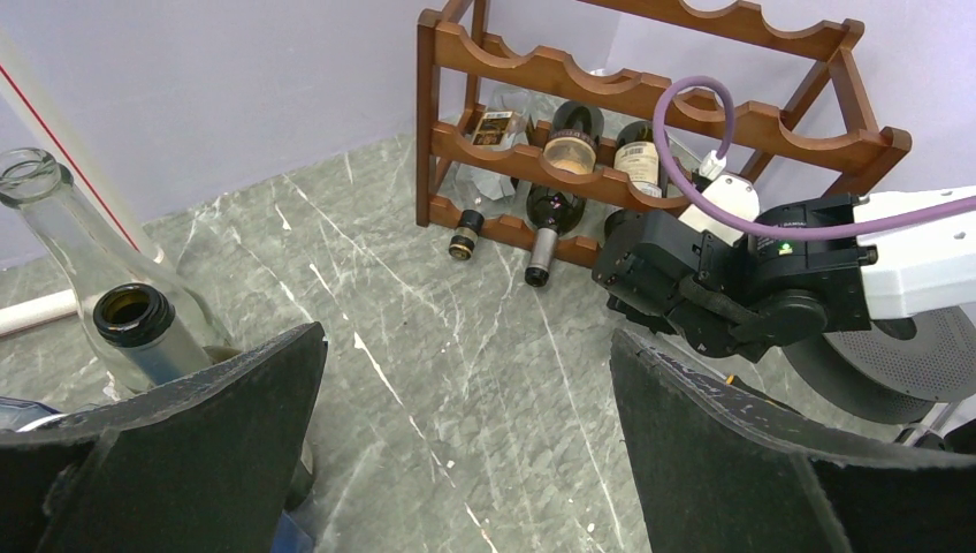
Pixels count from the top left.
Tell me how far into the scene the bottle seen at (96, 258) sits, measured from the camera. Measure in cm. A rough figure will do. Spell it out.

Twenty-nine centimetres

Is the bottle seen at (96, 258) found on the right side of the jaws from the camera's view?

No

